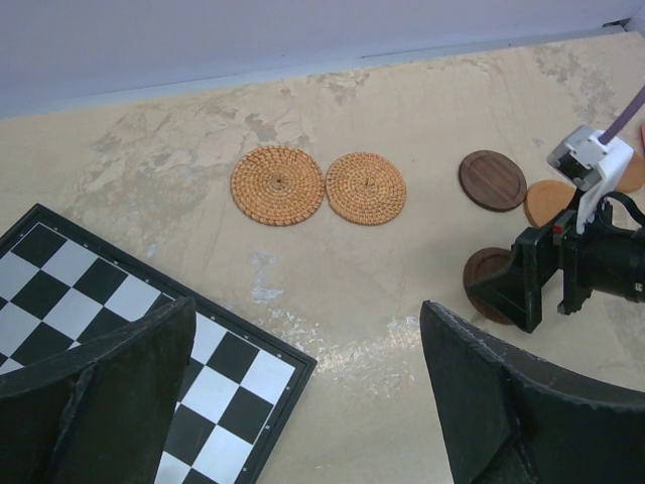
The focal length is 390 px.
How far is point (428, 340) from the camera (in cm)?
13.6
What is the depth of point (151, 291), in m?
0.364
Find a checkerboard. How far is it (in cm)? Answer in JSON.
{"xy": [71, 287], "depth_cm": 35.4}
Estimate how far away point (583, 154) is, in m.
0.291
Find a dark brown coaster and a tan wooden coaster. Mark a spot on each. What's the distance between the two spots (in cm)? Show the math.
Dark brown coaster: pixel (494, 182), depth ≈ 49.4 cm
Tan wooden coaster: pixel (276, 180), depth ≈ 45.1 cm
Gap across the image ≈ 26.9 cm
Depth gap = 49.4 - 45.1 = 4.3 cm
Straight-line distance = sqrt(gap across the image^2 + depth gap^2) = sqrt(26.9^2 + 4.3^2) = 27.2 cm
